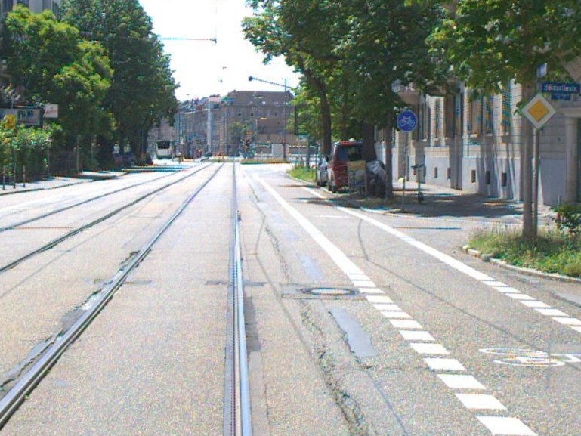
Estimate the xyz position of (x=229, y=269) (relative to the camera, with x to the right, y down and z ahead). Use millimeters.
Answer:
(-820, 657, 16431)

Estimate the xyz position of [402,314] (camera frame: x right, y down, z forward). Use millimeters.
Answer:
(1093, 900, 12008)

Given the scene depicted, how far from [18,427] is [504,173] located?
35296 mm

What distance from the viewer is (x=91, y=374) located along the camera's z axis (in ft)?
28.5

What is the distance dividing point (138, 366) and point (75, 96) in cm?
6865

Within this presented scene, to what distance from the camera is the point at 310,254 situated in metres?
18.8

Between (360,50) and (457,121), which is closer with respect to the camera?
(360,50)

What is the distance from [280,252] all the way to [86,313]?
734 cm

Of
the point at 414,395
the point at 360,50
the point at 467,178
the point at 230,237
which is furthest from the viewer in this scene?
the point at 467,178

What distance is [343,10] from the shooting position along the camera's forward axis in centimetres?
4241

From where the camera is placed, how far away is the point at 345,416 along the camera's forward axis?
739 cm

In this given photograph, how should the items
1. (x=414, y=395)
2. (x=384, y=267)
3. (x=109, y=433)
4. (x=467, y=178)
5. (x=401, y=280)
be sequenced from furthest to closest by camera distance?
(x=467, y=178) > (x=384, y=267) > (x=401, y=280) > (x=414, y=395) > (x=109, y=433)

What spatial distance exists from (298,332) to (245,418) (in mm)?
3428

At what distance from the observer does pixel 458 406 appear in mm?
7813

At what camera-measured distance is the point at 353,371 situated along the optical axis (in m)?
9.01

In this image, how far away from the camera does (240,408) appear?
25.2 feet

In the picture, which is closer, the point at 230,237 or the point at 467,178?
the point at 230,237

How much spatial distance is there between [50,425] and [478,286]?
8842 mm

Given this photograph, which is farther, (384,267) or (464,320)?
(384,267)

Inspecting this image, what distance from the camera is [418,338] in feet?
34.6

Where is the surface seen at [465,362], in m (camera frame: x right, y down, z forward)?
(1.32, 1.04, 9.35)

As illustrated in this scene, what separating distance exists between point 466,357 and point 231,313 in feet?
10.4

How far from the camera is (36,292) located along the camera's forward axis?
13.3 m
